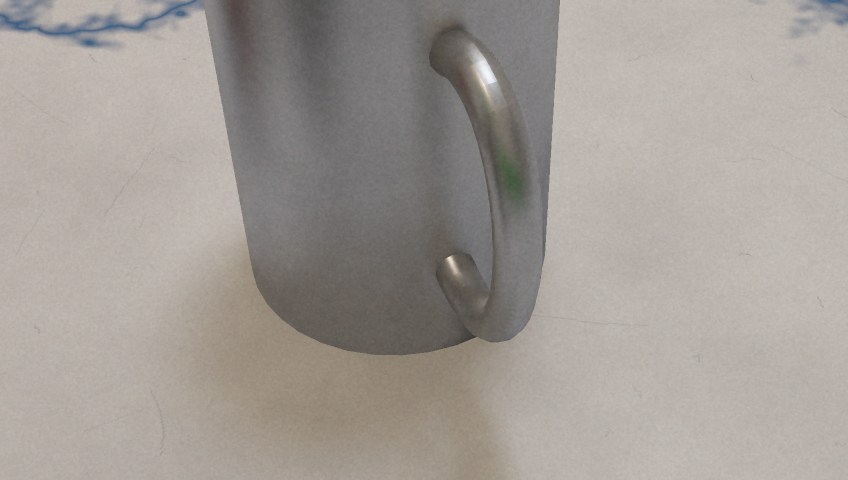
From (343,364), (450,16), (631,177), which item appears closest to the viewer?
(450,16)

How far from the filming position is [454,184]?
25.5 cm

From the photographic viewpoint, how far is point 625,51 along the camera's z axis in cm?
38.3

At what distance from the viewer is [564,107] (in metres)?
0.362

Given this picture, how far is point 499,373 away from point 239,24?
106 mm

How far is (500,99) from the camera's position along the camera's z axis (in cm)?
21.3

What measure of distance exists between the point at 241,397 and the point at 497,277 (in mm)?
84

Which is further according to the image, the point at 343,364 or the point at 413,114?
the point at 343,364

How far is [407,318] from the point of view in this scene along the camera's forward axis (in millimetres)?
280

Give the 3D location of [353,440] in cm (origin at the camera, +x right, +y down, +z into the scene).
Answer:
(-1.6, 4.7, 27.0)

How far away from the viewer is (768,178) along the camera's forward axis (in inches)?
13.16

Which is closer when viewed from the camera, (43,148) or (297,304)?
(297,304)

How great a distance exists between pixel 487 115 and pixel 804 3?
23.1 cm

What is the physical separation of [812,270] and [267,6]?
165 mm

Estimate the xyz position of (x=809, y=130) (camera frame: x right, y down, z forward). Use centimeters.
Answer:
(11.7, -3.3, 35.0)

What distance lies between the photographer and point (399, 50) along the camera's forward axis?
228 mm

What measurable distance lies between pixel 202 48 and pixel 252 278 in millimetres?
115

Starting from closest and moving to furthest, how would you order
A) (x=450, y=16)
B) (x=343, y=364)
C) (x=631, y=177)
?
(x=450, y=16) < (x=343, y=364) < (x=631, y=177)

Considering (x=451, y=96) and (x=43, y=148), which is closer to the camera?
(x=451, y=96)

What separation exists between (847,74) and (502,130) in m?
0.202

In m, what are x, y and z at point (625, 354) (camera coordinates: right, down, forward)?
(0.050, 0.028, 0.287)

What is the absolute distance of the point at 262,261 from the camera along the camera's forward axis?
291mm

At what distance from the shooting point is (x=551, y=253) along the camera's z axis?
1.030 ft
